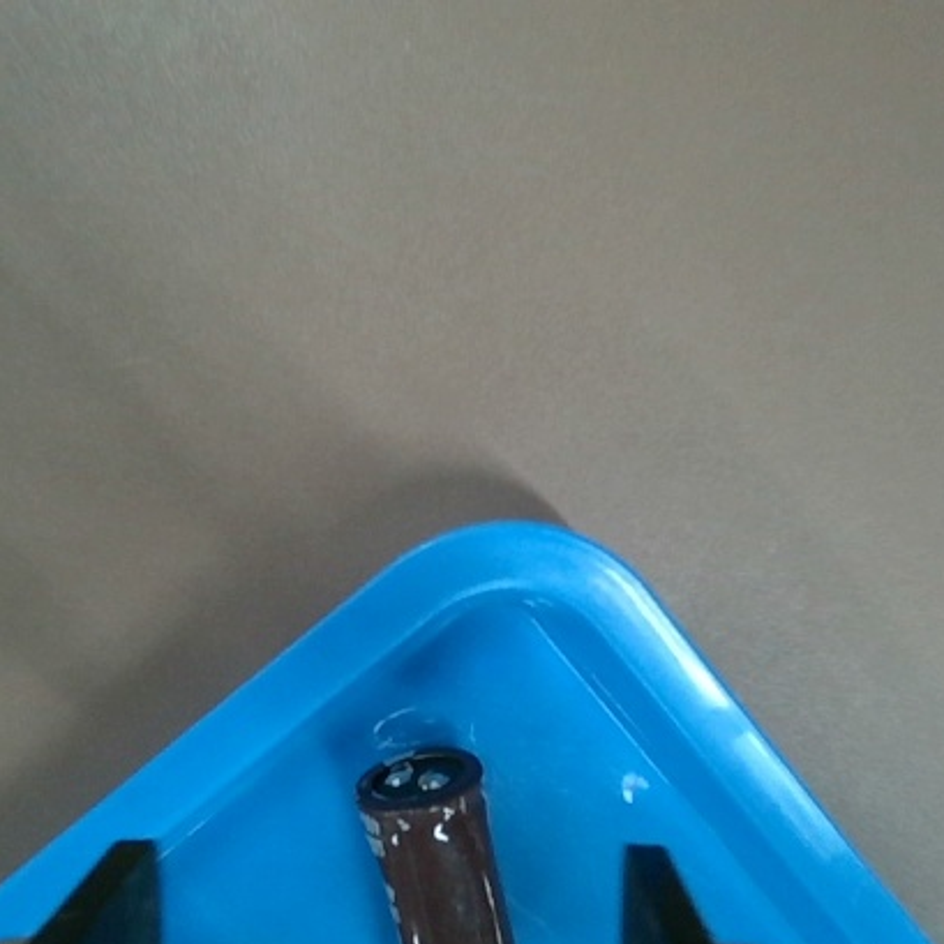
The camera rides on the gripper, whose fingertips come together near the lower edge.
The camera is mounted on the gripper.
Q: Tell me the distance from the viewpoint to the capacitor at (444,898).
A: Roughly 19.2 cm.
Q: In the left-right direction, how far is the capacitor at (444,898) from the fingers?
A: 1.0 cm right.
